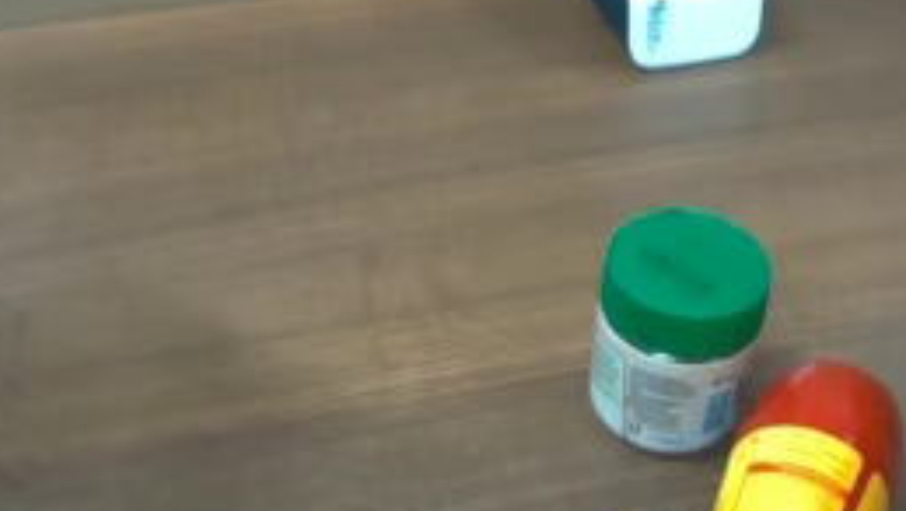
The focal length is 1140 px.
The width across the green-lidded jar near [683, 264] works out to 6.1 cm.
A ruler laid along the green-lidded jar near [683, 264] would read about 10.0 cm.
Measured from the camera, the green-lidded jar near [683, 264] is 44.8 cm away.
